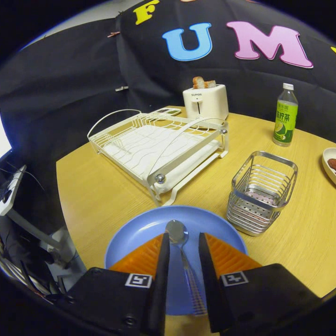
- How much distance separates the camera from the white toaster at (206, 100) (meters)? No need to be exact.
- Approx. 0.42 m
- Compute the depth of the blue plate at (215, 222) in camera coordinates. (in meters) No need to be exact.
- Approx. 0.19 m
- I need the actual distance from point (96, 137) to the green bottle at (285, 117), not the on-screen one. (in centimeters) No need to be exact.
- Approx. 61 cm
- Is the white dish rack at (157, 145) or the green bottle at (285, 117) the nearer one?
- The green bottle
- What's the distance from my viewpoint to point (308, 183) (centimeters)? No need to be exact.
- Approx. 22 cm
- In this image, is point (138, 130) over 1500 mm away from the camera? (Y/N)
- N
